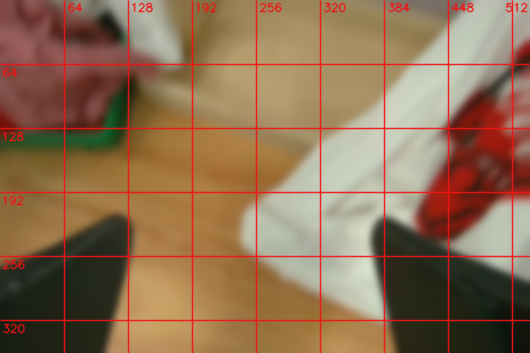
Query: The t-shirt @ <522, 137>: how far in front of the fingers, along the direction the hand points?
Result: 17.4 cm
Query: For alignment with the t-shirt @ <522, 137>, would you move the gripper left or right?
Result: right
